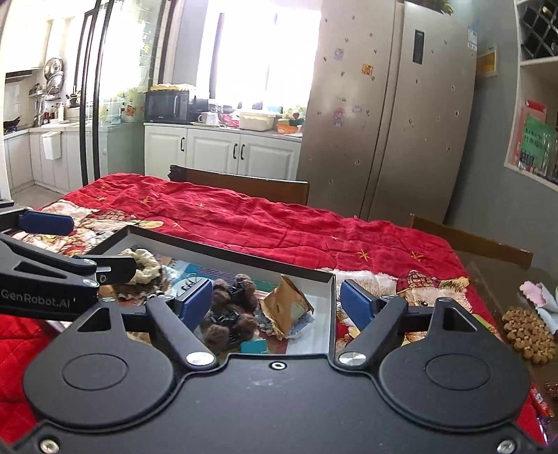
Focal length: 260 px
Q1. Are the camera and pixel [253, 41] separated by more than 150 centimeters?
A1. Yes.

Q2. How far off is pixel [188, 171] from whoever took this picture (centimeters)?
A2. 80.3

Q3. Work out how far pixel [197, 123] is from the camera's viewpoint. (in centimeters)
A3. 181.1

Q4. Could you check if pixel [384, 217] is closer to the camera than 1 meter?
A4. No.

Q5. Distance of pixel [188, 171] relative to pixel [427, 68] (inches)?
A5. 49.9

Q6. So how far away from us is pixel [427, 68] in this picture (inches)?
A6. 40.2

